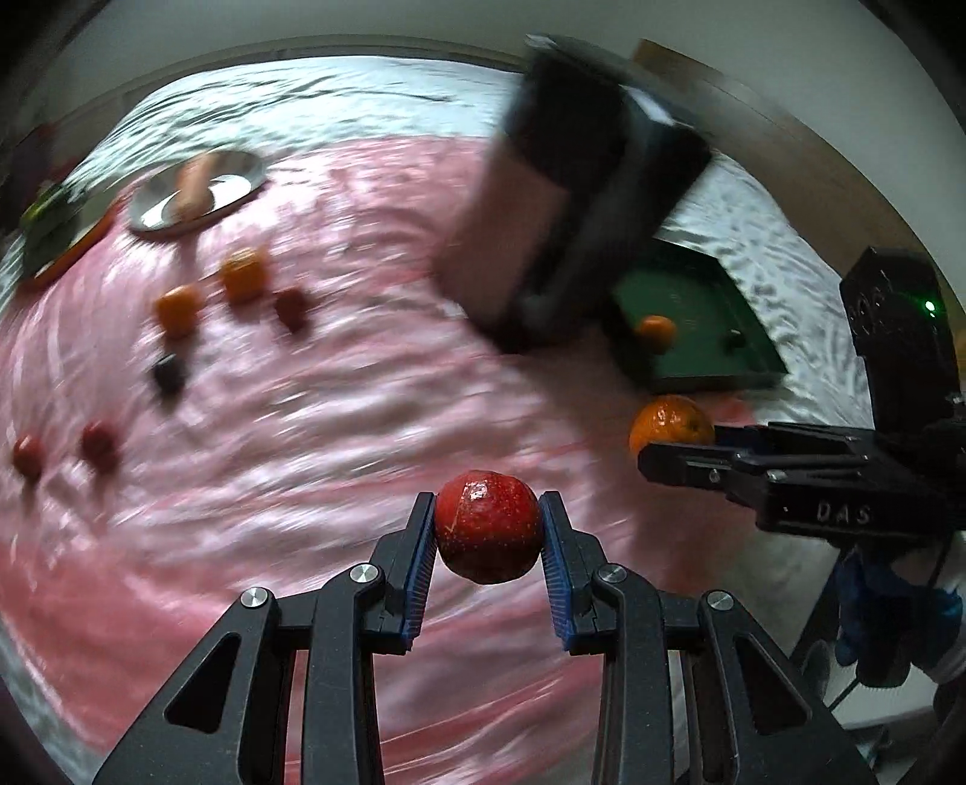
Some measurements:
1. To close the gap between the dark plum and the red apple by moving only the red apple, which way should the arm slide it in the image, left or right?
left
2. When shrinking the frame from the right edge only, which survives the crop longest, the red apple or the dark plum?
the dark plum
